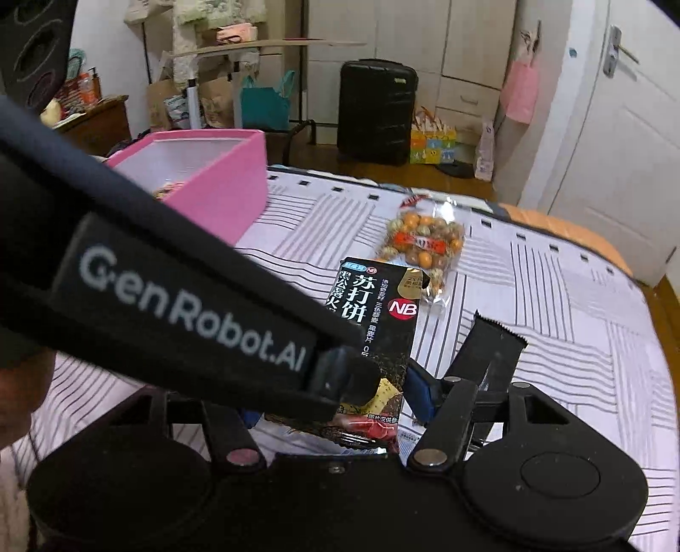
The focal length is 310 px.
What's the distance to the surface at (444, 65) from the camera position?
125 cm.

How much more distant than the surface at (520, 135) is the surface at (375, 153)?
39 cm.

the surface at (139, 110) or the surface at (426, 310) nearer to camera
The surface at (426, 310).

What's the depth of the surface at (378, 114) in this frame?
132 cm.

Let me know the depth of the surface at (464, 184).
147 cm.

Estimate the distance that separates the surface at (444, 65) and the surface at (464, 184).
66 cm.

